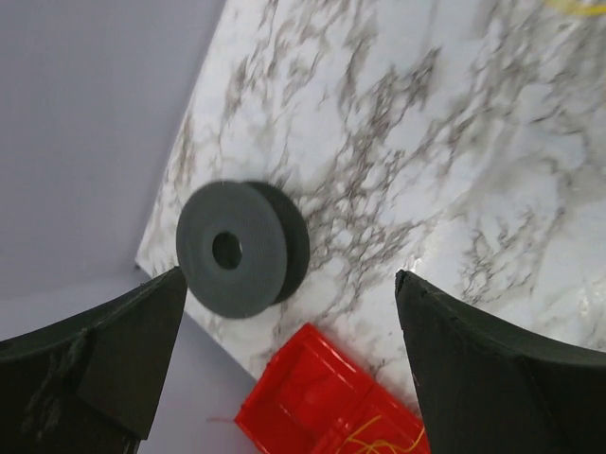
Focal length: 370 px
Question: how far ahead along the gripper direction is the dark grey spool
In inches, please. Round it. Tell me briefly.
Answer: About 9 in along the axis.

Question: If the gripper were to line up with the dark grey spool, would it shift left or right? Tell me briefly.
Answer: Left, that's it.

